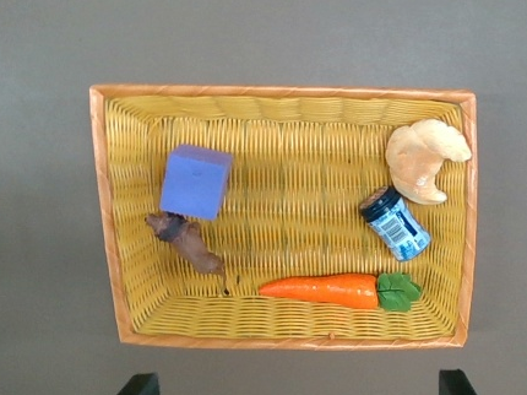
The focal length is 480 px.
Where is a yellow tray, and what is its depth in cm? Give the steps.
Position in the image: (110, 205)
Opposite edges: (102, 215), (477, 220)
Size in the image = √((477 - 102)² + (220 - 215)²) = 375 px
Real size ≈ 39.9 cm
Distance from the camera = focal length × real size / size in the image = 480 × 39.9 / 375 = 51.1 cm
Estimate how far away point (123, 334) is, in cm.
52.1
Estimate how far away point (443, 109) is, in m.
0.50
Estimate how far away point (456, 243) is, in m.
0.53
